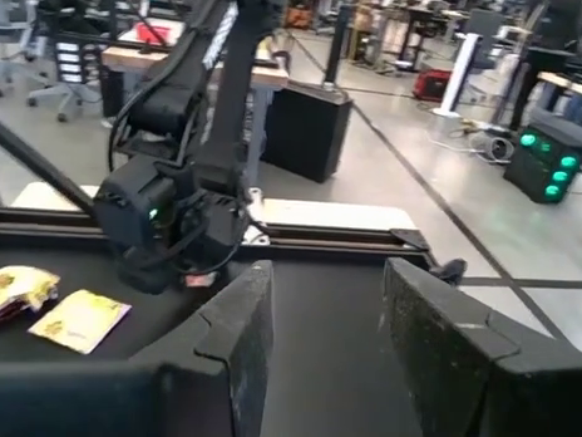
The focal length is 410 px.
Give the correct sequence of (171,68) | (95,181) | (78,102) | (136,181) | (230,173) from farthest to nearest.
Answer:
(78,102) > (95,181) > (230,173) > (171,68) > (136,181)

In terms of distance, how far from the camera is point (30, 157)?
54.1 centimetres

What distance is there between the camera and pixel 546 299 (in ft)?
6.909

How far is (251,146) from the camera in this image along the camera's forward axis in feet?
6.800

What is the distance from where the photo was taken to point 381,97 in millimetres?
5122

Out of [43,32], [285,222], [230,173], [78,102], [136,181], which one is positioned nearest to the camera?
[136,181]

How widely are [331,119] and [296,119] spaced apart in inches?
9.89

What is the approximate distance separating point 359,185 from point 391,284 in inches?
112.11

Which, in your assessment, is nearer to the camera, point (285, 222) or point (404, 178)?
point (285, 222)

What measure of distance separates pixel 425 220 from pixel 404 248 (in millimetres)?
2004

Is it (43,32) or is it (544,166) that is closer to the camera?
(43,32)

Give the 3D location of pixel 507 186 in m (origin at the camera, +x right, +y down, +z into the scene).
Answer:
(1.772, -0.263, 3.342)

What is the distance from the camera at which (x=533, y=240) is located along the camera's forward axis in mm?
2637

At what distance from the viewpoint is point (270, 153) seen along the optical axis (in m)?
2.908

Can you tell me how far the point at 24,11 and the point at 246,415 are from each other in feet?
12.800

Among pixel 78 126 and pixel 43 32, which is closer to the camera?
pixel 43 32

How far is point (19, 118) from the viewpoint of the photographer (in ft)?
9.347

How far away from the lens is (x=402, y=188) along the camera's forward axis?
298.2 centimetres

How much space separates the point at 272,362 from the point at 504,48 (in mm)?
4554

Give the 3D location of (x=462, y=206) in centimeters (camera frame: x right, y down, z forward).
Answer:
(120.7, -8.5, 288.3)

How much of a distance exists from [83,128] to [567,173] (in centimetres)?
358.0

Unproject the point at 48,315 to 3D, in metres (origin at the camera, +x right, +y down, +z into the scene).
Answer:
(-0.297, 0.119, 0.495)

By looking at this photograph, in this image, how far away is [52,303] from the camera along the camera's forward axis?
0.517m
